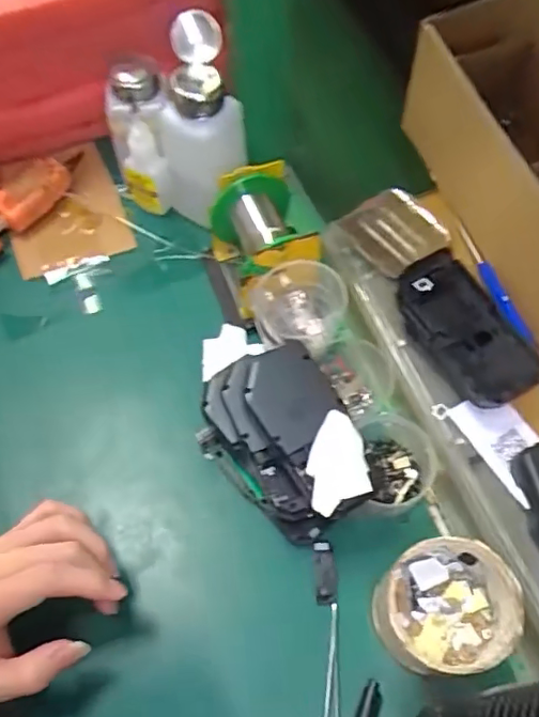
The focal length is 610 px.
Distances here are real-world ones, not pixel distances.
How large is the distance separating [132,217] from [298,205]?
0.16 meters

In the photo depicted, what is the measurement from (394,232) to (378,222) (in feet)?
0.05

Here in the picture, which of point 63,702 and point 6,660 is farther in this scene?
point 63,702

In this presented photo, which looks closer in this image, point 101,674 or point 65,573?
point 65,573

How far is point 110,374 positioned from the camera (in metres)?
0.51

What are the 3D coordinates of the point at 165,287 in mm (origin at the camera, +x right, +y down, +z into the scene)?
(-91, -59, 545)

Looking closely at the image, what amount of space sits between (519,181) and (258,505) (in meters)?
0.30

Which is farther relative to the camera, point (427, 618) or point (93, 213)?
point (93, 213)

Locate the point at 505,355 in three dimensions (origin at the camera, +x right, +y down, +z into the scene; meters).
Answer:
(0.157, -0.001, 0.413)

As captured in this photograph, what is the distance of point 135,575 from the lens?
0.43 m

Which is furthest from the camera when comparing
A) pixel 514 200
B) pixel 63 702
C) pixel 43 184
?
pixel 43 184

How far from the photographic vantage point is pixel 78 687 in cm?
38.6

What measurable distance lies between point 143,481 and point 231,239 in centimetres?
22.2

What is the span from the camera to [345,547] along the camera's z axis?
43.1cm

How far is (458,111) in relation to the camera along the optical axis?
1.596ft

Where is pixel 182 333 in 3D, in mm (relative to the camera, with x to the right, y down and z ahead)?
(-73, -19, 521)

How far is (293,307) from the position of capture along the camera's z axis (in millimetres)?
486

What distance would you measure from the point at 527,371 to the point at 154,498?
0.909 ft

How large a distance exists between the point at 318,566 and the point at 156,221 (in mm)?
348

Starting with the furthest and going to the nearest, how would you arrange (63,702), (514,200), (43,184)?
(43,184)
(514,200)
(63,702)

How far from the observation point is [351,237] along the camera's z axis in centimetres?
49.2

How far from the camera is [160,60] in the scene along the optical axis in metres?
0.56

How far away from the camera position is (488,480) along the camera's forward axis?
397mm
